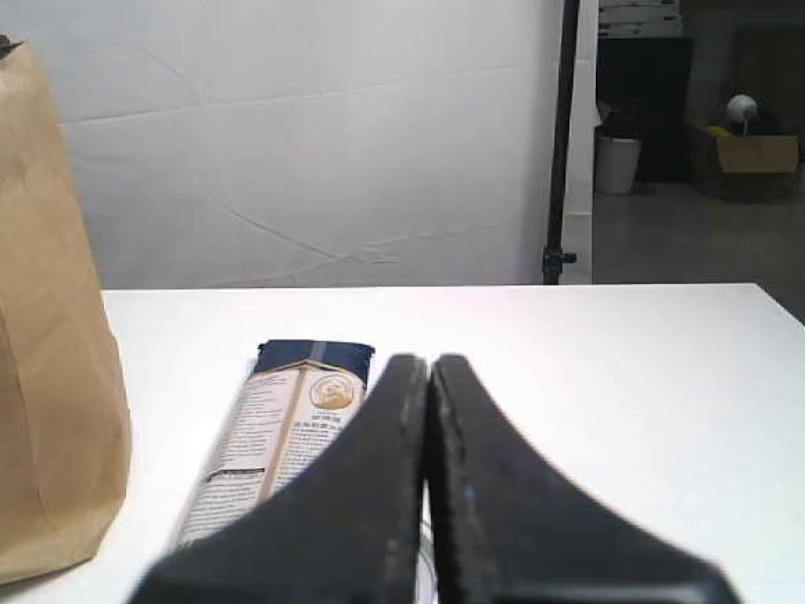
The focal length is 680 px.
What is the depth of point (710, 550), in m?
0.410
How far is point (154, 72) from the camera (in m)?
0.942
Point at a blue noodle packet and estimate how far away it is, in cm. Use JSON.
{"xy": [276, 428], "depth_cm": 47.8}
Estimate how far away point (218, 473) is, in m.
0.441
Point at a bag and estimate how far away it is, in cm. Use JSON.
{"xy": [39, 319], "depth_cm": 33.2}
